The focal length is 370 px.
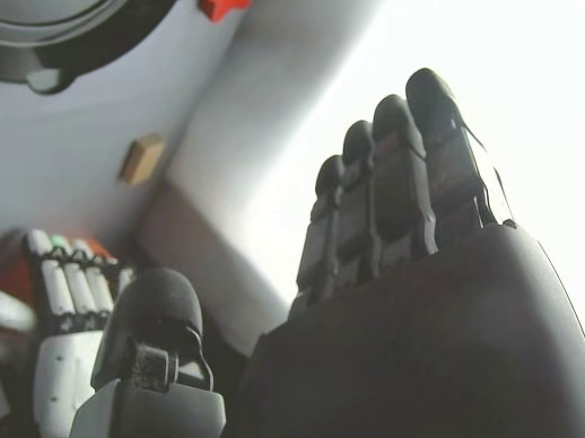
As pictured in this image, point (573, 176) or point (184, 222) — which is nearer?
point (573, 176)

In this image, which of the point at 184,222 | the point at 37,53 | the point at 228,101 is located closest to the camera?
the point at 37,53

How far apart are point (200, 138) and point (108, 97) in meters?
0.146

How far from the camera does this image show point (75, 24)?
0.230m

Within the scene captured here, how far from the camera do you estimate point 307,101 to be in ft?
1.292

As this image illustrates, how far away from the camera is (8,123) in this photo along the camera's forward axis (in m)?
0.264

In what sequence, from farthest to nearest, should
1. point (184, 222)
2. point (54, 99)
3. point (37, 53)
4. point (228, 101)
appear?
point (184, 222)
point (228, 101)
point (54, 99)
point (37, 53)

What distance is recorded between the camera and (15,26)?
0.675ft

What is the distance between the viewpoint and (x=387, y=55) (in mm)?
348

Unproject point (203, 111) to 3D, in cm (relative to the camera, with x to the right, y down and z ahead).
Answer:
(-9.9, -12.2, 43.8)

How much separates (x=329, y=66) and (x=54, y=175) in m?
0.266

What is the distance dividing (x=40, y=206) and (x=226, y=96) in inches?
8.11

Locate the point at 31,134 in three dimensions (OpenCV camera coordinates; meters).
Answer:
(-0.187, -0.060, 0.287)

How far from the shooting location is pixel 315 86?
0.383 meters

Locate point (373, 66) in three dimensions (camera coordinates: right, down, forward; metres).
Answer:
(0.078, -0.148, 0.356)

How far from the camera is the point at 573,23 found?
0.937 feet

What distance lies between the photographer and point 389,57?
13.71 inches

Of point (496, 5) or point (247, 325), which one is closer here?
point (496, 5)

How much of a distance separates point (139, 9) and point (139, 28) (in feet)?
0.037

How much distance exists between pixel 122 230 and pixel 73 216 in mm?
120

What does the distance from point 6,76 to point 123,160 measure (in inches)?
7.74

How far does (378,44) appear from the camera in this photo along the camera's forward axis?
346mm
